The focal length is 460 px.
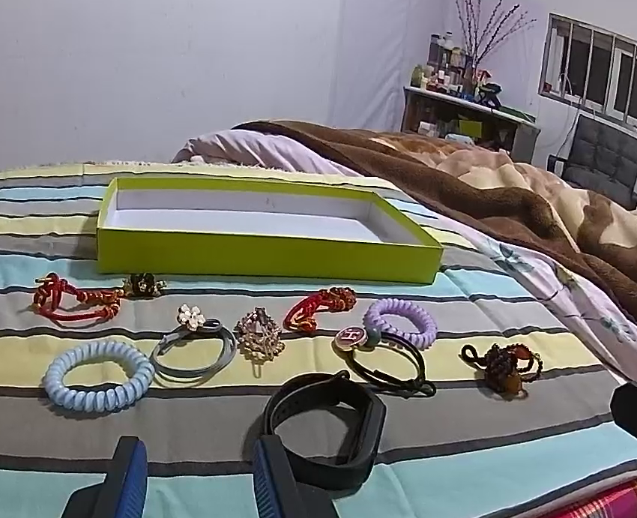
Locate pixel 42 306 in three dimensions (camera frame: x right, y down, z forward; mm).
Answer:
(-170, 26, 248)

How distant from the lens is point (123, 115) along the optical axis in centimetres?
139.0

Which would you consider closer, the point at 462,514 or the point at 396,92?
the point at 462,514

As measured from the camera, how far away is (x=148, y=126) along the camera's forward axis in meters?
1.48

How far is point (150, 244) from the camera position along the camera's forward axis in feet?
1.00

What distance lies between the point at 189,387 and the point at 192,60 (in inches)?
61.07

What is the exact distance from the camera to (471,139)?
2540 millimetres

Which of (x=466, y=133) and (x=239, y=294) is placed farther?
(x=466, y=133)

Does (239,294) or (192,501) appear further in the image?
(239,294)

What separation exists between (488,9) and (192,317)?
3047mm

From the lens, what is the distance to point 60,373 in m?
0.20

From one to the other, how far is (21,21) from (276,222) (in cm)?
117.4

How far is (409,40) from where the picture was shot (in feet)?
8.04

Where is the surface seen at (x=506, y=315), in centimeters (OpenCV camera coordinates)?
(16.2, 4.2, 36.7)

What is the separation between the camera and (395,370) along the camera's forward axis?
0.27m

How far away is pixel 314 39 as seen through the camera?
190.5 cm

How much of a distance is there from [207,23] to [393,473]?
65.46 inches

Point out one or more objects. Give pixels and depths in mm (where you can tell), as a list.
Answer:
- charm (383, 357): 279 mm
- shallow lime-green tray (263, 252): 335 mm
- pale blue coil hair tie (100, 377)
- white flower (195, 349): 247 mm
- black wristband (323, 428): 209 mm
- purple coil hair tie (402, 321)
